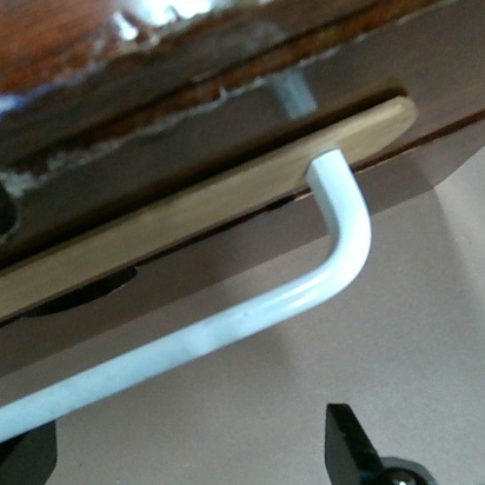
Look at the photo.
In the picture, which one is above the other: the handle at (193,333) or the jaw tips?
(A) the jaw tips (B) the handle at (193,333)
B
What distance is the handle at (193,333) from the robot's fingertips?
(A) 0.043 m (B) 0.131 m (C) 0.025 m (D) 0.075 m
D
